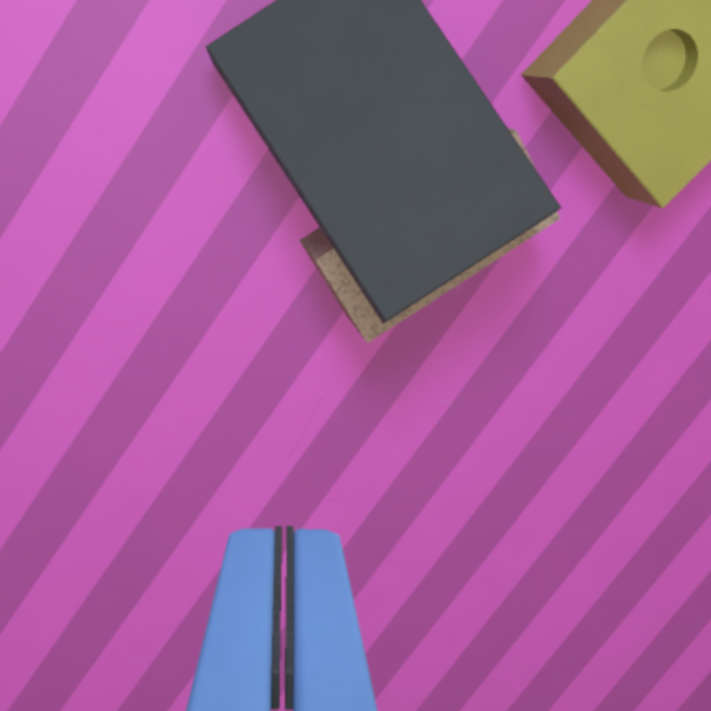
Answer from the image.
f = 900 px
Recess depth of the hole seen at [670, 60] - 7 mm
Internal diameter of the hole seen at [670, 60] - 19 mm
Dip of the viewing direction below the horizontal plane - 66°
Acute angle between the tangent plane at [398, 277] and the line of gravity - 66°
